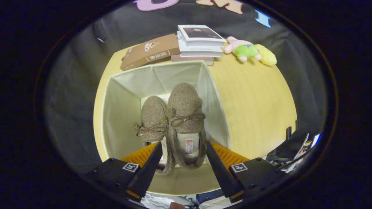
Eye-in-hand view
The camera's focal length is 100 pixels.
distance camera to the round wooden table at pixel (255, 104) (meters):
0.314
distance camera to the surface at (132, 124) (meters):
0.224
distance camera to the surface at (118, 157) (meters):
0.129
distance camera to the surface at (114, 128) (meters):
0.149
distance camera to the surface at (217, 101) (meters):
0.132
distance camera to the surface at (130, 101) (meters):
0.230
